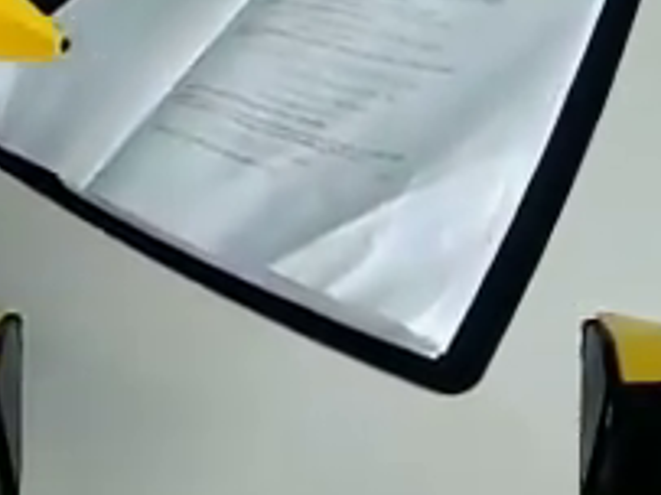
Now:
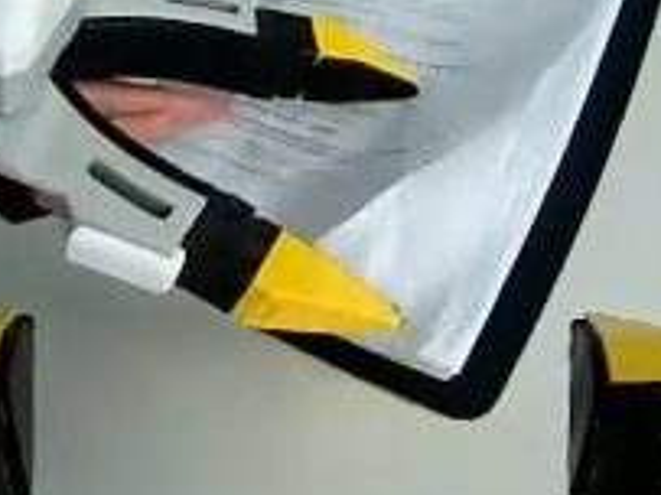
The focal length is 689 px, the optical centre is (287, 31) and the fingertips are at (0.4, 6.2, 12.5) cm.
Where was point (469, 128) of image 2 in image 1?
[454, 130]
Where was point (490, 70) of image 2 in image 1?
[473, 74]
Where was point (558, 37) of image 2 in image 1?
[538, 49]
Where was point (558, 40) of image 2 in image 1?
[538, 52]
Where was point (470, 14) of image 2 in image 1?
[454, 22]
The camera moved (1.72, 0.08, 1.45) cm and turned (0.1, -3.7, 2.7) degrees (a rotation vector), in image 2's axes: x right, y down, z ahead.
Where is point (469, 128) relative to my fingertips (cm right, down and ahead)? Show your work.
In image 1: (454, 130)
Lens distortion: small
Without the rotation = (454, 130) rotated by (-0.1, 3.7, -2.7) degrees = (507, 124)
Parallax in x = 507 - 469 = 38 px
Pixels from centre = 507 - 287 = 220 px
Depth = (focal length * move right - pixels from centre * move ahead) / parallax = (689 * 1.72 - 220 * 1.45) / 38 = (1185.08 - 319) / 38 = 866.08 / 38 = 22.8 cm
Right of the camera ~ 6.3 cm
Down from the camera ~ 3.3 cm
From the fingertips = (right, down, depth) - fingertips = (6.3, 3.3, 22.8) - (0.4, 6.2, 12.5) = (5.9, -2.9, 10.3) cm
Between the fingers? no
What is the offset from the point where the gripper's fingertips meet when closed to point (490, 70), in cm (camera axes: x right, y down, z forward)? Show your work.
In image 1: (473, 74)
Lens distortion: small
Without the rotation = (473, 74) rotated by (-0.1, 3.7, -2.7) degrees = (524, 66)
Parallax in x = 524 - 490 = 34 px
Pixels from centre = 524 - 287 = 237 px
Depth = (focal length * move right - pixels from centre * move ahead) / parallax = (689 * 1.72 - 237 * 1.45) / 34 = (1185.08 - 343.65) / 34 = 841.43 / 34 = 24.7 cm
Right of the camera ~ 7.5 cm
Down from the camera ~ 1.4 cm
From the fingertips = (right, down, depth) - fingertips = (7.5, 1.4, 24.7) - (0.4, 6.2, 12.5) = (7.1, -4.8, 12.2) cm
Between the fingers? no
